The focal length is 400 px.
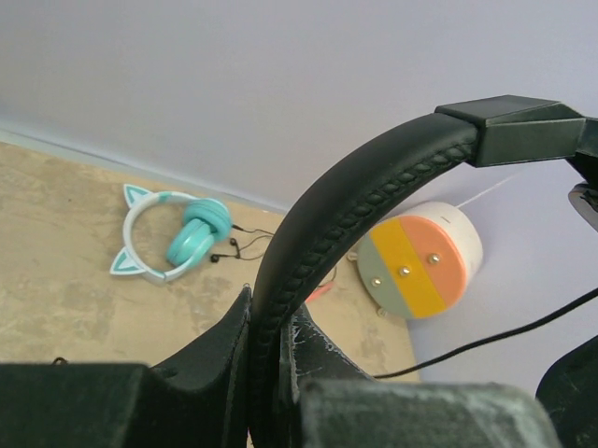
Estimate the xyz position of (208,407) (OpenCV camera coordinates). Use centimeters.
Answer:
(-1.2, 2.5, 5.3)

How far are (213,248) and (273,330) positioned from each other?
687mm

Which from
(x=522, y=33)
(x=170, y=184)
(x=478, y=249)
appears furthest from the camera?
(x=478, y=249)

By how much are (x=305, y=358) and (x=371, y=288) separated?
0.890 meters

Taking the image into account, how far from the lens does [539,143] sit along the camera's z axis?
3.54 inches

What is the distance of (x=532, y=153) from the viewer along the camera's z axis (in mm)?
91

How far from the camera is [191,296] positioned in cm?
69.2

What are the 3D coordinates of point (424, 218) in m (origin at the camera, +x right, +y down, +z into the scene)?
(0.264, -0.011, 0.844)

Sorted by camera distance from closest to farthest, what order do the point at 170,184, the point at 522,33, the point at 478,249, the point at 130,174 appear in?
the point at 522,33, the point at 130,174, the point at 170,184, the point at 478,249

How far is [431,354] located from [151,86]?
0.869 m

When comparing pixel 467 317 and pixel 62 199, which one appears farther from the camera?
pixel 467 317

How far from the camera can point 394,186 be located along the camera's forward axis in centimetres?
8.8

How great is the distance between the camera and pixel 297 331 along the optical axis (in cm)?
10.1

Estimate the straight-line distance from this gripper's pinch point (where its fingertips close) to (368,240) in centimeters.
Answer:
79.5

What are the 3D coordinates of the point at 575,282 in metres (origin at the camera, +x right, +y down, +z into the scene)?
(0.551, 0.117, 0.796)

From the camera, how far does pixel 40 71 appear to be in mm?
559

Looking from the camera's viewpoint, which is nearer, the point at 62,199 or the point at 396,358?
the point at 62,199

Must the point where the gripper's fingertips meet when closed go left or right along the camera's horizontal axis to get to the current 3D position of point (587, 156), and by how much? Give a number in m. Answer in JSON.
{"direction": "right", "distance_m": 0.079}

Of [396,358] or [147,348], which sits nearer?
[147,348]

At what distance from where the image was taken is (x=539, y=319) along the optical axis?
32.67 inches

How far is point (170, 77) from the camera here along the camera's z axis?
1.956ft

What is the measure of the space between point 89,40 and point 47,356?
1.390 ft

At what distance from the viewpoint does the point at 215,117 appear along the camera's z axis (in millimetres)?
675

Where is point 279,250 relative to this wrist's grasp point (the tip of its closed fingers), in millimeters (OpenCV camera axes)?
(4, -20, -49)

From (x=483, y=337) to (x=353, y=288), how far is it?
31.4 centimetres

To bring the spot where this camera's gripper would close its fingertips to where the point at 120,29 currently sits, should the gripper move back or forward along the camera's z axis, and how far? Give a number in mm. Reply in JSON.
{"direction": "forward", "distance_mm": 375}

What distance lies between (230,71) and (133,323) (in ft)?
1.349
